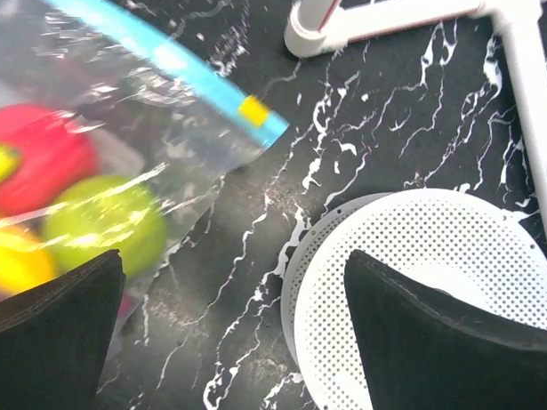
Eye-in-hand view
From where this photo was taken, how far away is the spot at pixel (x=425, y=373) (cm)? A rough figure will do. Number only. 9
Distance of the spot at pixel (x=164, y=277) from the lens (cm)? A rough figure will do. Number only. 33
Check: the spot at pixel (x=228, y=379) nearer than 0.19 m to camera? No
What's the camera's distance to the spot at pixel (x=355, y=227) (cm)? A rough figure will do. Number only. 28
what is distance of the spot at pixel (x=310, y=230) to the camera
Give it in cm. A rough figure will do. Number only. 34
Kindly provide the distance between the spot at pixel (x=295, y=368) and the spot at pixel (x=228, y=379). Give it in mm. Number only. 60
